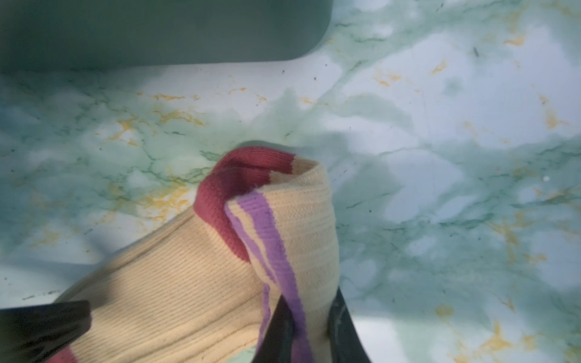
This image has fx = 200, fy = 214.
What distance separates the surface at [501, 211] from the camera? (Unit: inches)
4.2in.

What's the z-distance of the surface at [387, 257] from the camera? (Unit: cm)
11.3cm.

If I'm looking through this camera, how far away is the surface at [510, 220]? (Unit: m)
0.107m.

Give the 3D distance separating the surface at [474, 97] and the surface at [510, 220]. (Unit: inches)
2.5in.

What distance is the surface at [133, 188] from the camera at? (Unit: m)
0.120m.

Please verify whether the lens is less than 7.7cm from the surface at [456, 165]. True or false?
False.

